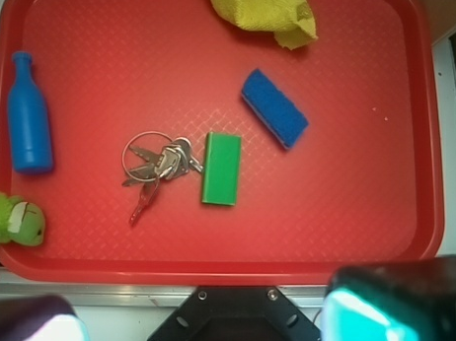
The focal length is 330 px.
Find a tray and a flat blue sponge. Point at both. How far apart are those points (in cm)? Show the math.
Tray: pixel (324, 225), depth ≈ 30.7 cm
Flat blue sponge: pixel (274, 107), depth ≈ 29.7 cm
Gap in the image plane ≈ 11.9 cm
Depth gap = 30.7 - 29.7 = 1.0 cm
Total distance = √(gap in the image plane² + depth gap²) = √(11.9² + 1.0²) = 11.9 cm
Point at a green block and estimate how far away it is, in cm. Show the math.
Position in the image: (222, 167)
Edge pixels: (218, 204), (224, 133)
Size in the image = √((224 - 218)² + (204 - 133)²) = 71 px
True size ≈ 6.5 cm
Depth = focal length × true size / size in the image = 330 × 6.5 / 71 = 30.2 cm
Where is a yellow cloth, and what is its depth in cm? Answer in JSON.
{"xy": [261, 1], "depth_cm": 29.5}
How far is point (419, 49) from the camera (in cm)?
31.2
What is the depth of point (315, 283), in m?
0.291
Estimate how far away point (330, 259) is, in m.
0.305
